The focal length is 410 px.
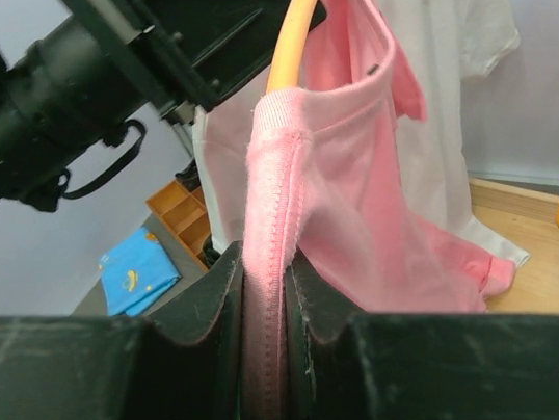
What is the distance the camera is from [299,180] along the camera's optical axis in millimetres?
128

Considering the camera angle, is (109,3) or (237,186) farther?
(237,186)

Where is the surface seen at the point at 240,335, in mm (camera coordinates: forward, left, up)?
(102, 10, -31)

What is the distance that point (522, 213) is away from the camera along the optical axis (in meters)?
0.660

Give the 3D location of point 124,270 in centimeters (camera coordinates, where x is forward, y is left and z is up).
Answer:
(86.2, 33.1, -12.9)

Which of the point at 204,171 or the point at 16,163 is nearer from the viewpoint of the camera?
the point at 16,163

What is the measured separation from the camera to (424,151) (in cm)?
51.6

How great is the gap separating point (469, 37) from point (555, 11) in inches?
4.47

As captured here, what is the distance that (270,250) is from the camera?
11.6 centimetres

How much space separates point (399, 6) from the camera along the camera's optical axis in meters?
0.437

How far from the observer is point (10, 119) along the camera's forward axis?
7.93 inches

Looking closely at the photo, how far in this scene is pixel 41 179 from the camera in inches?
9.11

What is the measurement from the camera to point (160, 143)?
41.69 inches

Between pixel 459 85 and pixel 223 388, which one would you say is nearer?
pixel 223 388

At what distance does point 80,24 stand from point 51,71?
0.089 ft

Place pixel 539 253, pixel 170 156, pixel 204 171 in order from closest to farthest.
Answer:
1. pixel 204 171
2. pixel 539 253
3. pixel 170 156

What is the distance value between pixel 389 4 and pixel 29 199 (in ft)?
1.289

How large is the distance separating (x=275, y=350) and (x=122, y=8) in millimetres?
166

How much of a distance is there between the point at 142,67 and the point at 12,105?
7.2 centimetres

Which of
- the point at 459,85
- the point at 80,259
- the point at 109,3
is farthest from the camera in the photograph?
the point at 80,259

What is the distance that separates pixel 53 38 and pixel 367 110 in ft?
0.522

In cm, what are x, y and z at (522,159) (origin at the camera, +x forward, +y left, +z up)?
(71.6, -42.4, 8.8)

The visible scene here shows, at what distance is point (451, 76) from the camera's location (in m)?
0.501
